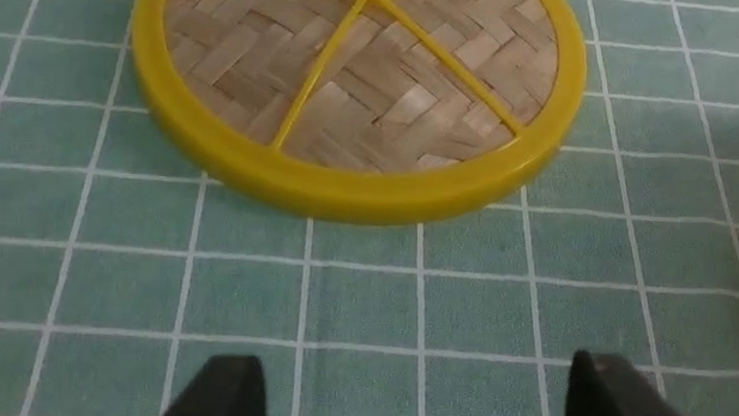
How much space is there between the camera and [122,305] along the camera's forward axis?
1.447 feet

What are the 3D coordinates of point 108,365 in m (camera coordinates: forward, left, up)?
(0.423, 0.100, -0.060)

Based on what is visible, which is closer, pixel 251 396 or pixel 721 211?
pixel 251 396

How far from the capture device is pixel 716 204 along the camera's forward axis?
0.516 metres

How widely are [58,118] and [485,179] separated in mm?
198

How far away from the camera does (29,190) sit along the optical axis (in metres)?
0.472

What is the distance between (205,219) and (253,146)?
0.038 metres

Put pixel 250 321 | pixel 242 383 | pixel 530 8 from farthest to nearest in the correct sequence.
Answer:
pixel 530 8
pixel 250 321
pixel 242 383

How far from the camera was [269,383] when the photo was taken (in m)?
0.426

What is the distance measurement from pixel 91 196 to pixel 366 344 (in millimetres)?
138

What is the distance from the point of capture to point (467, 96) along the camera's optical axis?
50.7cm

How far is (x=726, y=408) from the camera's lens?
44.5 cm

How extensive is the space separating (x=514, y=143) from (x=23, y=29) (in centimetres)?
24.7

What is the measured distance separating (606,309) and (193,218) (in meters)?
0.183

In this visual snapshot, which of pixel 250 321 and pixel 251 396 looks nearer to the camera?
pixel 251 396

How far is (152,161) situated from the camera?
0.490m

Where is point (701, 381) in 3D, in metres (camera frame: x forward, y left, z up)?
(0.451, -0.137, -0.071)

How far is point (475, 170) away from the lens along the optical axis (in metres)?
0.486

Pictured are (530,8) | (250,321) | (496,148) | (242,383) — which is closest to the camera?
(242,383)

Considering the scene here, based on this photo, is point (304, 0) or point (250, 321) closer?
point (250, 321)

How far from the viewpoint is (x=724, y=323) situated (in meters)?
0.471

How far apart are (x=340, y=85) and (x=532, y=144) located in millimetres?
93

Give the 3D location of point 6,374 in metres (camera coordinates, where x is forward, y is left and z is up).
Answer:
(0.416, 0.137, -0.063)
